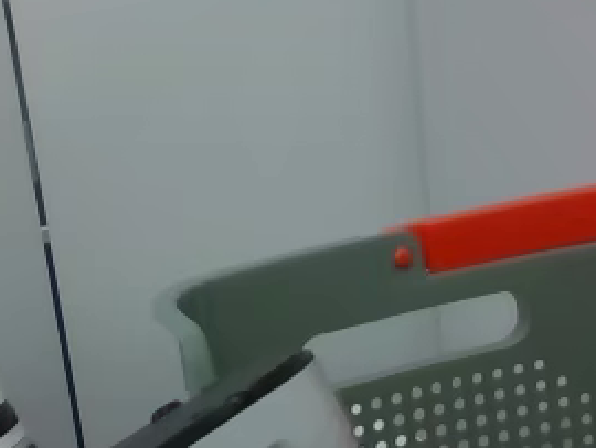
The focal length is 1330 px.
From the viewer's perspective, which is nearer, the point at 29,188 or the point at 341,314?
the point at 341,314

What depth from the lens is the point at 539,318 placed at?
2.003 ft

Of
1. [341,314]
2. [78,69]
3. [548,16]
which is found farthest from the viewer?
[78,69]

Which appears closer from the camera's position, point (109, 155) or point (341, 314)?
point (341, 314)

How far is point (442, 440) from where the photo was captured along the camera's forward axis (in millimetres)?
605

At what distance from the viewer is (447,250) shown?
59.3 centimetres

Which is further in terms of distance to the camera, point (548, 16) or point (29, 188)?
point (29, 188)

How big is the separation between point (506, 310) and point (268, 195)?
188 mm

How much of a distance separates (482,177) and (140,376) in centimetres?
29.7

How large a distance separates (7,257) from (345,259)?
42.4cm

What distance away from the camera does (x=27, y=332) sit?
948 millimetres

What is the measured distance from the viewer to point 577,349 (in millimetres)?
620

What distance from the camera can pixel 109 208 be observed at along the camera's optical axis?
947 mm

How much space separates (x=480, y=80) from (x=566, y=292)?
0.273 m

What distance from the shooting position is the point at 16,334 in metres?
0.946

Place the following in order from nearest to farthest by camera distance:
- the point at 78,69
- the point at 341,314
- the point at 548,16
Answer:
the point at 341,314
the point at 548,16
the point at 78,69

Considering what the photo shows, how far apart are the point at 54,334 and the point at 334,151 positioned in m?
0.241

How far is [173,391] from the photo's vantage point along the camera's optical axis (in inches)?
39.27

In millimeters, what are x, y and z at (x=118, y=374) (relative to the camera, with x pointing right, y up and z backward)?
(-134, -112, -984)

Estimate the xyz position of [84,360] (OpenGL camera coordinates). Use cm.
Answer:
(-15.7, -10.1, -97.5)

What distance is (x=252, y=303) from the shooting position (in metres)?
0.550

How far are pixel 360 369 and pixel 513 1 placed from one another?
30.2cm

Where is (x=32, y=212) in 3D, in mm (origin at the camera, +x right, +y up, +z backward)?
(-186, 8, -929)
